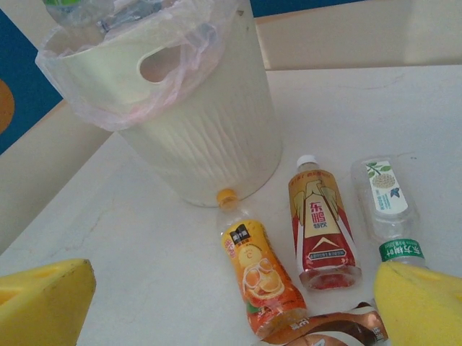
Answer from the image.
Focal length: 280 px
Is the gripper's horizontal pixel coordinate larger or smaller than the red-labelled bottle @ (321, 227)'s, when x is measured from the right edge of the camera image?
=> larger
Plotting raw top-origin pixel (x, y) centers on a standard y-up chart, which point sits nearer the chart's top, the crumpled brown bottle @ (325, 331) or the red-labelled bottle @ (321, 227)?
=> the crumpled brown bottle
If this photo were mirrored left to right, would the red-labelled bottle @ (321, 227) end up on the right half?
=> no
